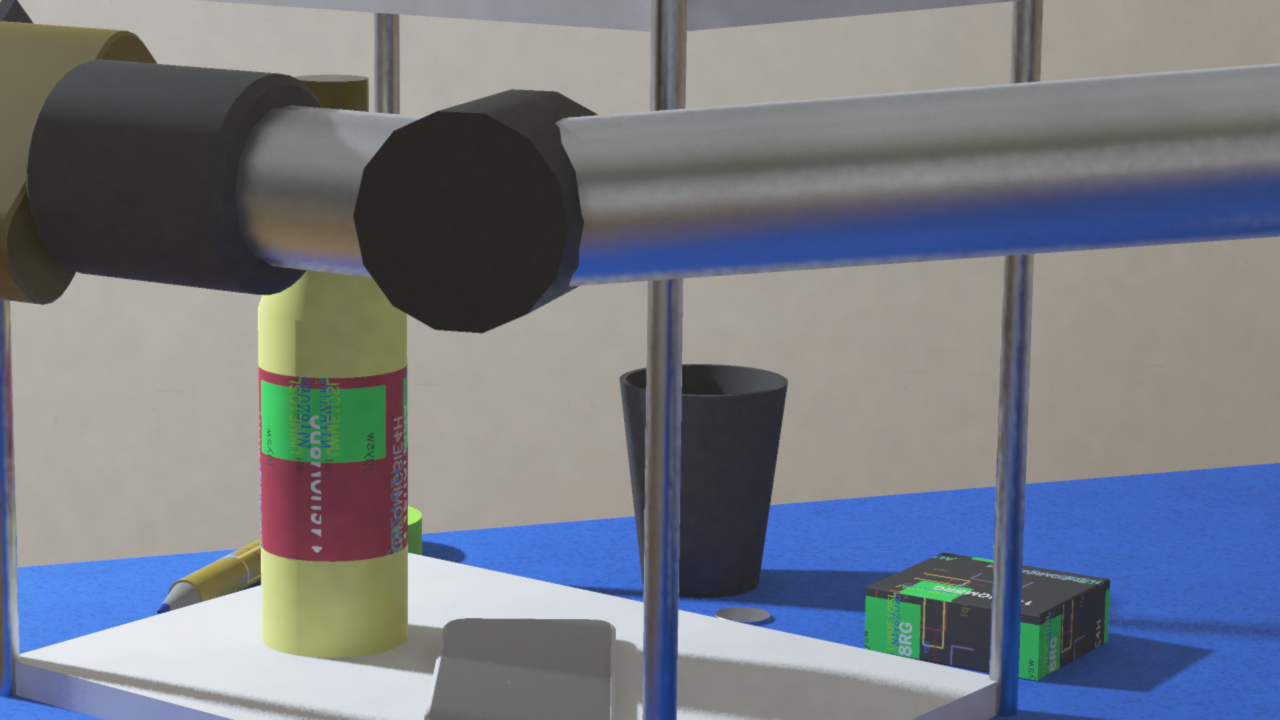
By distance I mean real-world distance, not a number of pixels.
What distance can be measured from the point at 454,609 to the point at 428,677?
101 millimetres

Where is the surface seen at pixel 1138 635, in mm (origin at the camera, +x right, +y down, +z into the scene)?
(217, 120, 1296)

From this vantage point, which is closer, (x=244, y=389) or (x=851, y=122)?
(x=851, y=122)

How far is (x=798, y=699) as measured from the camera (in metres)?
1.150

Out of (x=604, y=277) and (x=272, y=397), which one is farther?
(x=272, y=397)

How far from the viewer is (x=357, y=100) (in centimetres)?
117.7

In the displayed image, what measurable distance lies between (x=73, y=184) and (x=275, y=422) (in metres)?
0.370

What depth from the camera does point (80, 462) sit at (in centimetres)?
373.7

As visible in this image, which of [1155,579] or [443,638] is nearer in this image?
[443,638]

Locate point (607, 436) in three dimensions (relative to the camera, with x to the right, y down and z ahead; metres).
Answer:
(-0.042, 0.099, 3.860)

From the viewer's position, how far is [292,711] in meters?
1.128

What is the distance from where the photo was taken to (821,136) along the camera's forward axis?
0.770 m

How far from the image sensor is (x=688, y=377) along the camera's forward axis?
1392 mm

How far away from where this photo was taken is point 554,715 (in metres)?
1.100

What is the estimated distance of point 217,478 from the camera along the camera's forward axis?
3.773m

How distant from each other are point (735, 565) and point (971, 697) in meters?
0.209

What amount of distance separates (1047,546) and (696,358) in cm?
241.9

